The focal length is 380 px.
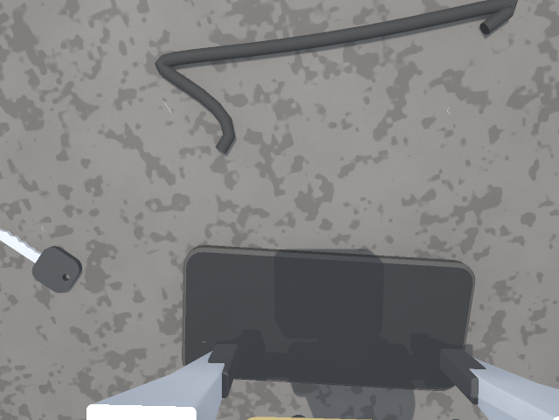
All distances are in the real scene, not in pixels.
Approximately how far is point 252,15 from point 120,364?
199 mm

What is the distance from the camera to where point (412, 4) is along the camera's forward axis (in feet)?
0.597

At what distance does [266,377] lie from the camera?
0.682ft

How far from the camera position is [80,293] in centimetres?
20.9

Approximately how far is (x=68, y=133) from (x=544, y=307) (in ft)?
0.881

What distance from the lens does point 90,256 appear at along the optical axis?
0.205 m

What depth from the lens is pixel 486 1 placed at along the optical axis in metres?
0.177

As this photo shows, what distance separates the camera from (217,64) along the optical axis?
18.8 cm

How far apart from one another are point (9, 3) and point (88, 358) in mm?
187

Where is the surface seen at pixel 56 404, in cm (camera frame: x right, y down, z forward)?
(-12.9, 11.2, 22.1)

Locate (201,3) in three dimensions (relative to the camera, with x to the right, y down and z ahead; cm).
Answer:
(-3.7, -9.9, 18.3)

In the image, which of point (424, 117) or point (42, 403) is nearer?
point (424, 117)

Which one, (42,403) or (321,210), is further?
(42,403)

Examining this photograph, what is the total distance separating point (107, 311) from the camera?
211 millimetres

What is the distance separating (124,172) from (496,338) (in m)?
0.220

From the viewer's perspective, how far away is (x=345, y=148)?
19.4cm
